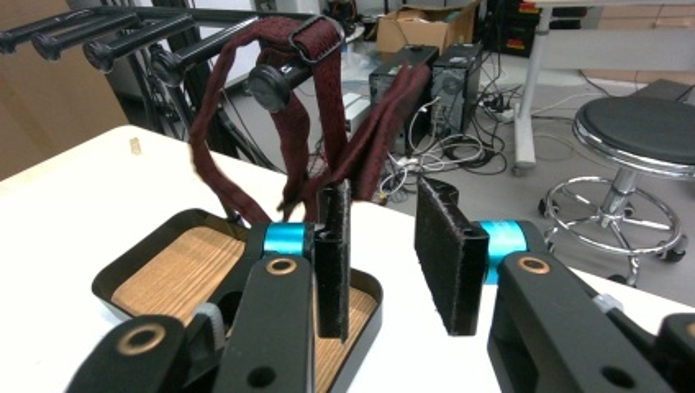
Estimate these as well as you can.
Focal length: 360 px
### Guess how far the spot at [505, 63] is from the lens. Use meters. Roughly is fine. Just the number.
2.3

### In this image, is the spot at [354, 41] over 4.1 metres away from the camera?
Nope

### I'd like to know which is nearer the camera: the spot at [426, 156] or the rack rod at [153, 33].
rack rod at [153, 33]

